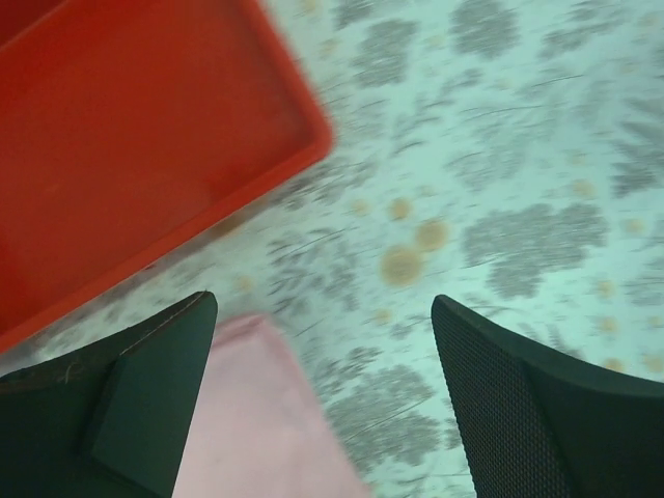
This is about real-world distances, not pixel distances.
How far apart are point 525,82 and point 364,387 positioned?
325mm

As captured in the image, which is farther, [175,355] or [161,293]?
[161,293]

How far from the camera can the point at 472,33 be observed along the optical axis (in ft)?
1.20

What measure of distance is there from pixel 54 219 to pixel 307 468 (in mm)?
357

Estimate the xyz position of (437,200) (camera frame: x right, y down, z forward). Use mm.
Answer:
(107, -49, 383)

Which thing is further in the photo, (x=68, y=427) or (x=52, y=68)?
(x=52, y=68)

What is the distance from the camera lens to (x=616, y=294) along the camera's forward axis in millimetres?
375

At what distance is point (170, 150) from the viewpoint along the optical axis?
0.40m

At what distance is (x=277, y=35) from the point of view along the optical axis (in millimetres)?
308

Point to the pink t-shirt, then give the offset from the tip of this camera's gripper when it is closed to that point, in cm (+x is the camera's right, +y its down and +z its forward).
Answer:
[259,431], offset (-5.8, 14.9, 22.9)

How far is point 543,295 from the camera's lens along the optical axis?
15.02 inches

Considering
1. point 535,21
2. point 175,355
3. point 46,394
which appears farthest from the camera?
point 535,21

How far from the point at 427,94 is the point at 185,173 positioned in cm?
24.3

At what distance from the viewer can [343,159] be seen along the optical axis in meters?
0.39

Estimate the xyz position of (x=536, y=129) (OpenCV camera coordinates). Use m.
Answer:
(0.195, -0.113, 0.369)

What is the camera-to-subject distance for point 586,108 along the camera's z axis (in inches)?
14.28

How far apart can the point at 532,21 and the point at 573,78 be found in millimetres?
63

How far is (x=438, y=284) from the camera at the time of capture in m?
0.39
